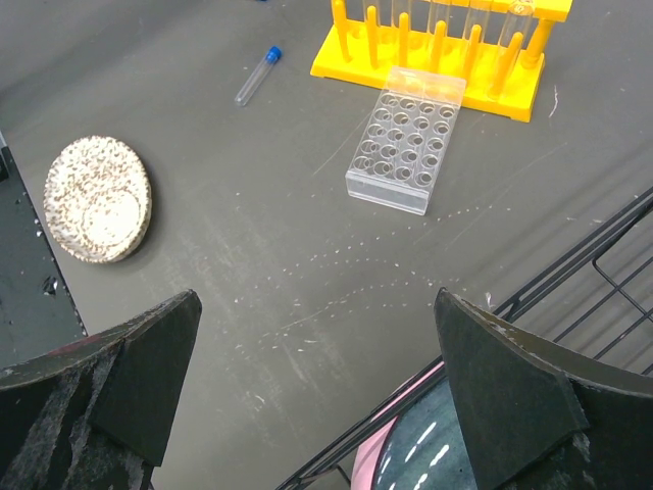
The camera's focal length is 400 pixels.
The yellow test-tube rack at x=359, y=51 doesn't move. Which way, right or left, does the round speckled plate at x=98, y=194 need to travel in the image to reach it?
Right.
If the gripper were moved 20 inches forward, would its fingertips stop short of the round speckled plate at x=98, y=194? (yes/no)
No.
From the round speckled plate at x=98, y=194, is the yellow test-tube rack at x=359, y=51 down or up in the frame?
Up.
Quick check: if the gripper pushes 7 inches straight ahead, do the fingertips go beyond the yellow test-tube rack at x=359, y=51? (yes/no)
No.
